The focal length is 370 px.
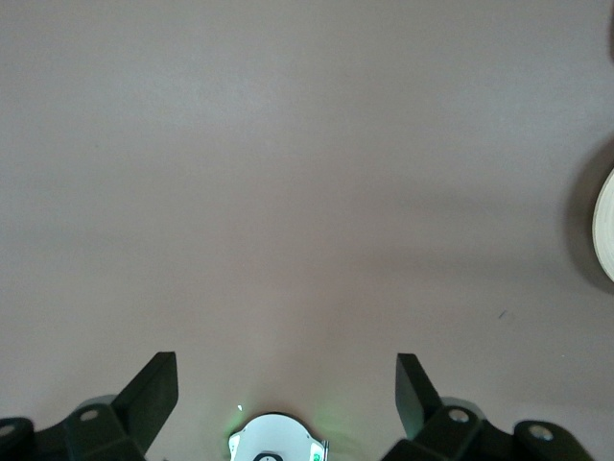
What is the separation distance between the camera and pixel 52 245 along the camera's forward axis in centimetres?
66.6

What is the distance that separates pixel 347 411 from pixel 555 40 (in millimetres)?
709

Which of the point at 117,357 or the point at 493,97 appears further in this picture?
the point at 117,357

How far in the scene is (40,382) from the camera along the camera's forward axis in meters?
0.741

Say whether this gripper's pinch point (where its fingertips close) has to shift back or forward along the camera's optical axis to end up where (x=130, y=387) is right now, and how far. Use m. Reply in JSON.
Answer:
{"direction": "back", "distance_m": 0.044}

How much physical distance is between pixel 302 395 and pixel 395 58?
0.610 m

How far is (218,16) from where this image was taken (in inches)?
21.98

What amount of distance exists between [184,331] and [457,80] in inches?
24.86

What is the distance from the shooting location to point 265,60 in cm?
56.8

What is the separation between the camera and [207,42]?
1.863 feet

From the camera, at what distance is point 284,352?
0.691 m

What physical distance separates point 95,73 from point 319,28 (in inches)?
14.32

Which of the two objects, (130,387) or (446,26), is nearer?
(130,387)

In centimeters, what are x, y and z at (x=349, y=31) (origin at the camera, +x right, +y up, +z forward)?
(5.9, 30.3, 55.1)

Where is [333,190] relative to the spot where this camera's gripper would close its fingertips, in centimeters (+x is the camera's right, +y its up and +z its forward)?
(4.9, 13.4, 44.6)

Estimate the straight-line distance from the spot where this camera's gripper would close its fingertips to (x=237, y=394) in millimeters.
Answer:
621

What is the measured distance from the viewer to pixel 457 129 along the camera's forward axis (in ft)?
1.890

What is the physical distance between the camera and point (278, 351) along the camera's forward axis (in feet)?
2.267

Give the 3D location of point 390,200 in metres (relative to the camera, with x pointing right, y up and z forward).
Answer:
(0.132, 0.056, 0.609)

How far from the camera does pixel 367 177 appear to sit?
0.601 m

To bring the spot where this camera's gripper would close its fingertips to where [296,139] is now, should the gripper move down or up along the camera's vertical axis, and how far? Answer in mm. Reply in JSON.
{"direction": "up", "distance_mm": 214}

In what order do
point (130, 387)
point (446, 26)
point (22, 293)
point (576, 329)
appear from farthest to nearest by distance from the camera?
point (22, 293), point (576, 329), point (446, 26), point (130, 387)

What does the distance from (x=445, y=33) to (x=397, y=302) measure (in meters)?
0.432

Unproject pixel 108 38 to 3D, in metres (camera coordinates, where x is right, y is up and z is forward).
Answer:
(-0.314, 0.306, 0.576)

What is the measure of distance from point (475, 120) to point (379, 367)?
455mm

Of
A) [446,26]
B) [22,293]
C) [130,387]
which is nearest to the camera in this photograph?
[130,387]

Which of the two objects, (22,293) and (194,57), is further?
(22,293)
